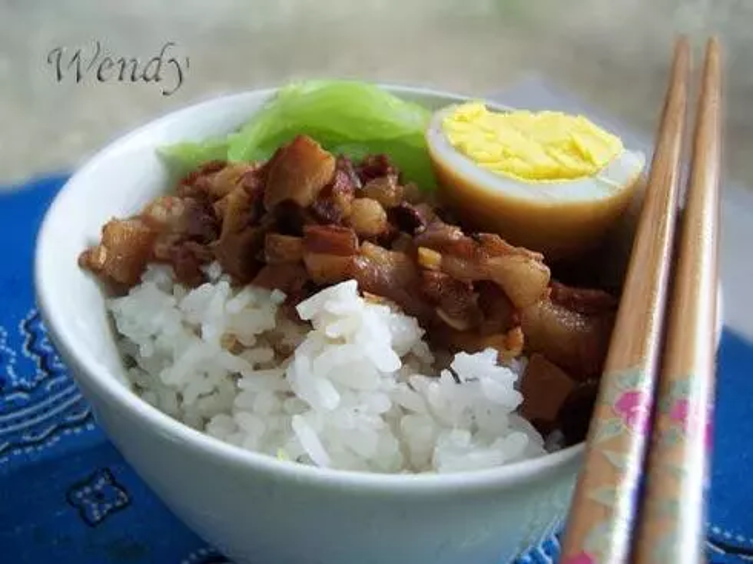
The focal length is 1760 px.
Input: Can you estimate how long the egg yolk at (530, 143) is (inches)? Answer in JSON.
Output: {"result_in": 1.4}
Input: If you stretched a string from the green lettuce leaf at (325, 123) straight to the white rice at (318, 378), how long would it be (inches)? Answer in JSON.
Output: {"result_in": 3.1}
